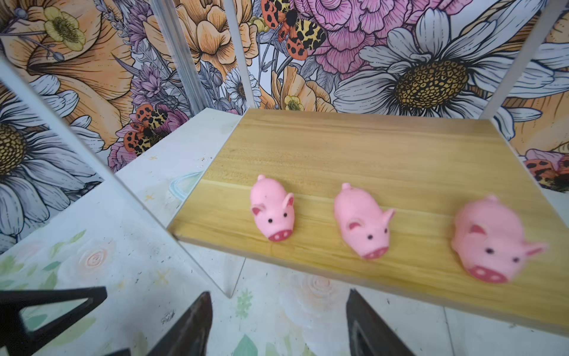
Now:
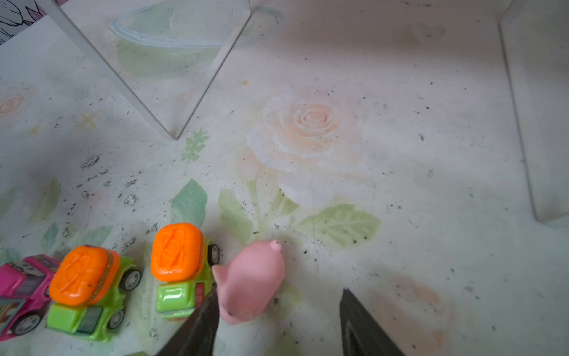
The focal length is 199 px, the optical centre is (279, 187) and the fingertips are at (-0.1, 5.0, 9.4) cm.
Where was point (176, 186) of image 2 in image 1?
[234, 340]
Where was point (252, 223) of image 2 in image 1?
out of view
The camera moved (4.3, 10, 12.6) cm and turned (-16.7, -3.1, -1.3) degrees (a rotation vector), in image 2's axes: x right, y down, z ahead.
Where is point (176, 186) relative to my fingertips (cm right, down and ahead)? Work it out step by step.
Same point in image 1: (234, 340)
Lens distortion: small, but non-square pixels can throw off triangulation
Estimated depth ≈ 16.9 cm
Right of the camera = (x - centre x) × depth / focal length = (176 - 279) × 16.9 / 199 = -8.7 cm
Down from the camera = (y - centre y) × depth / focal length = (186 - 187) × 16.9 / 199 = -0.1 cm
From the fingertips = (right, down, depth) - fingertips = (-8.7, -0.1, 16.9) - (-0.1, 5.0, 9.4) = (-8.6, -5.1, 7.5) cm
Would closing now pinch that exact spot? no
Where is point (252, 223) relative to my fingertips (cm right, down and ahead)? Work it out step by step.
Same point in image 1: out of view, so can't triangulate
Estimated depth ≈ 14.7 cm
Right of the camera ≈ -2.0 cm
Down from the camera ≈ 2.4 cm
From the fingertips = (right, down, depth) - fingertips = (-2.0, 2.4, 14.7) - (-0.1, 5.0, 9.4) = (-1.9, -2.6, 5.3) cm
Would closing now pinch that exact spot? no
